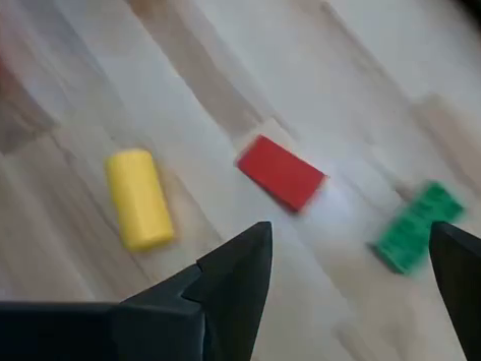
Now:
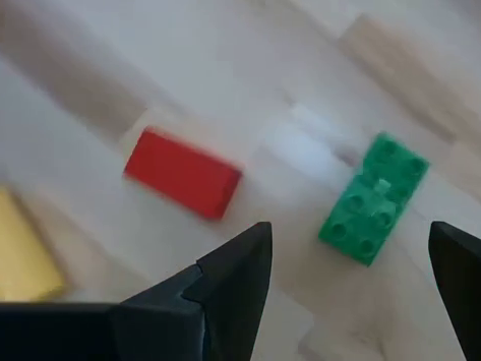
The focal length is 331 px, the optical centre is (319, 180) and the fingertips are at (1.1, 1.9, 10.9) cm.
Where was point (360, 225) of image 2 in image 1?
[406, 242]
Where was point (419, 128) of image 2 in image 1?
[460, 183]
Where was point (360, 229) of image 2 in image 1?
[406, 245]
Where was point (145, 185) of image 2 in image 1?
[248, 177]
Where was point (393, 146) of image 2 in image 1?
[441, 191]
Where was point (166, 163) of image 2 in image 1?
[271, 163]
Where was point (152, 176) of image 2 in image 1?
[255, 171]
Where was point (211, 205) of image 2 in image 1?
[298, 201]
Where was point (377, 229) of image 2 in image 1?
[417, 246]
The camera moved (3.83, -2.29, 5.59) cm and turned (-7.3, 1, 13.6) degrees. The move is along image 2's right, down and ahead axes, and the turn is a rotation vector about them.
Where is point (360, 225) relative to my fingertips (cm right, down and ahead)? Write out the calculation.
Same point in image 1: (406, 242)
Lens distortion: small
Corrected for the turn = (406, 242) rotated by (7.3, -1, -13.6) degrees = (406, 178)
Parallax in y = 178 - 225 = -47 px
Pixels from centre = 178 - 180 = -2 px
Depth = (focal length × move down - pixels from centre × move ahead) / parallax = (331 × (-2.29) - (-2) × 5.59) / (-47) = (-757.99 - (-11.18)) / (-47) = -746.81 / (-47) = 15.9 cm
Right of the camera = (x - centre x) × depth / focal length = (360 - 319) × 15.9 / 331 = 2.0 cm
Down from the camera = (y - centre y) × depth / focal length = (225 - 180) × 15.9 / 331 = 2.2 cm
Offset = (right, down, depth) - fingertips = (2.0, 2.2, 15.9) - (1.1, 1.9, 10.9) = (0.9, 0.3, 5.0) cm
Between the fingers? no
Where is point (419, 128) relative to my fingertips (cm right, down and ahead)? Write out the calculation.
Same point in image 1: (460, 183)
Lens distortion: small
Corrected for the turn = (460, 183) rotated by (7.3, -1, -13.6) degrees = (447, 108)
Parallax in x = 447 - 419 = 28 px
Pixels from centre = 447 - 319 = 128 px
Depth = (focal length × move right - pixels from centre × move ahead) / parallax = (331 × 3.83 - 128 × 5.59) / 28 = (1267.73 - 715.52) / 28 = 552.21 / 28 = 19.7 cm
Right of the camera = (x - centre x) × depth / focal length = (419 - 319) × 19.7 / 331 = 6.0 cm
Down from the camera = (y - centre y) × depth / focal length = (128 - 180) × 19.7 / 331 = -3.1 cm
Offset = (right, down, depth) - fingertips = (6.0, -3.1, 19.7) - (1.1, 1.9, 10.9) = (4.9, -5.0, 8.8) cm
Between the fingers? no
